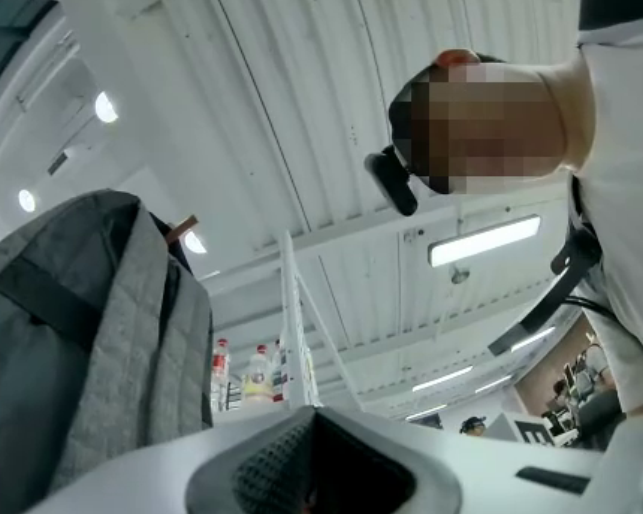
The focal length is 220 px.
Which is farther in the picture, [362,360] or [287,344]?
[362,360]

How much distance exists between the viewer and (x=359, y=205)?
1.84m

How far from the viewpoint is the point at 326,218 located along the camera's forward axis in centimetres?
187.4

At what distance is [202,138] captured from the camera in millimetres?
1361

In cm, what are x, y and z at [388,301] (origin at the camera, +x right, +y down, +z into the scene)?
(80.1, 51.3, 261.0)

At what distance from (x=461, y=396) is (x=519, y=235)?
5.94 meters

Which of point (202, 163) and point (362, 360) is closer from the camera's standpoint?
point (202, 163)

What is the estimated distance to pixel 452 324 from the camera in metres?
3.06

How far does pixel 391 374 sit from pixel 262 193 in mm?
3812

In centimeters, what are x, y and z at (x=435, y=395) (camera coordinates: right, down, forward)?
(307.9, 351.2, 484.6)

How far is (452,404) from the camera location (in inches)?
213.32

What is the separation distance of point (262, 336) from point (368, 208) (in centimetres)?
136.7

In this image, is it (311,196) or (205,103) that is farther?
(311,196)

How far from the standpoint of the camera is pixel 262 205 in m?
1.72

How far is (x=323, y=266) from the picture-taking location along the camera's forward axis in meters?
2.17

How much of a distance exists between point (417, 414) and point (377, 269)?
19.096 ft

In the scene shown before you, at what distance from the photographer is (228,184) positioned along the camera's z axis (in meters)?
1.58

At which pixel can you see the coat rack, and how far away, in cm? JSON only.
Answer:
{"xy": [184, 229], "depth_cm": 37.3}
